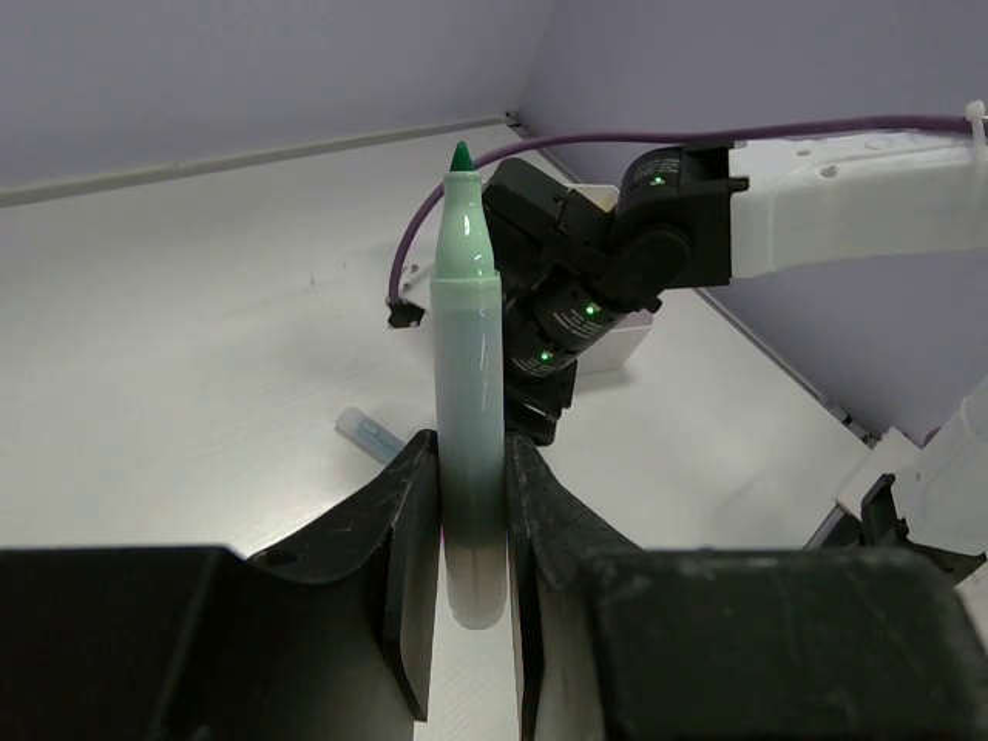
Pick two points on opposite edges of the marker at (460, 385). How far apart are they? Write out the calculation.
Actual size: about 1.3 cm
Opposite edges: (436, 386), (502, 385)
Apparent size = sqrt((502 - 436)^2 + (386 - 385)^2) = 66 px
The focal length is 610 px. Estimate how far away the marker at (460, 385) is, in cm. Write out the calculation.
Distance from the camera = focal length * actual size / apparent size = 610 * 1.3 / 66 = 12.0 cm
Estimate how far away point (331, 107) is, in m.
0.752
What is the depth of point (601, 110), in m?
0.884
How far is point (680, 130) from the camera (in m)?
0.810
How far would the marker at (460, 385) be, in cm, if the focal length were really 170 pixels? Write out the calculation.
Distance from the camera = focal length * actual size / apparent size = 170 * 1.3 / 66 = 3.3 cm
